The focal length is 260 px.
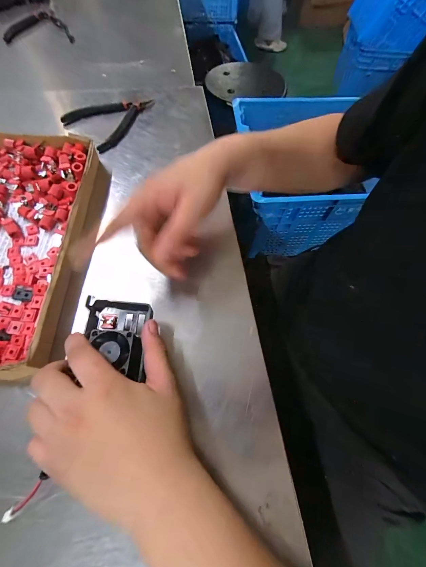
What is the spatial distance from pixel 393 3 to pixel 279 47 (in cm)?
78.3

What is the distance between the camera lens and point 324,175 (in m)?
0.357

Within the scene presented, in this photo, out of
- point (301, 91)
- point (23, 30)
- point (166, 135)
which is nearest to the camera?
point (166, 135)

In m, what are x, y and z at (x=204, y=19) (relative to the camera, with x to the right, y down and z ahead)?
(-0.045, -1.425, 1.413)

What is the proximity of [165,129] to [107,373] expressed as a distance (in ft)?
1.311

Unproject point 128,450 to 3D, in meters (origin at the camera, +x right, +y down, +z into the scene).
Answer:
(-0.058, 0.115, 0.179)

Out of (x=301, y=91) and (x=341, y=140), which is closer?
(x=341, y=140)

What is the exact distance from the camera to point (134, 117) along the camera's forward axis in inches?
17.29

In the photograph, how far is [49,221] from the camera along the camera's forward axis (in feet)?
1.082

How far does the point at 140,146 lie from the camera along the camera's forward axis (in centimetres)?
41.4

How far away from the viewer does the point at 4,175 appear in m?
0.352

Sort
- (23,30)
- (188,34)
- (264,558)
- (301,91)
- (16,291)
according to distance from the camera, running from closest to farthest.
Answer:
(264,558) → (16,291) → (23,30) → (188,34) → (301,91)

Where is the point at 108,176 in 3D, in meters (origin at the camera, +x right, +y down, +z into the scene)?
(-0.150, -0.153, 0.376)

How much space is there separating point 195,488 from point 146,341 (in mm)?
117

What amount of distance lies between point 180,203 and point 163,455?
0.211 m

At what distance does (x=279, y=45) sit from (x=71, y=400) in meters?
2.534

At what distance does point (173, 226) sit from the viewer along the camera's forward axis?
0.255 m

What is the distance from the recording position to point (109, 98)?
1.530 ft

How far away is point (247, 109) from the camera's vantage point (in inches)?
31.30

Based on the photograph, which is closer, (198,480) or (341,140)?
(198,480)

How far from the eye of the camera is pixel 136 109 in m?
0.442

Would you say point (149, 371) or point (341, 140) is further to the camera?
point (341, 140)

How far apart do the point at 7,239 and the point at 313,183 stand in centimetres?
40.7
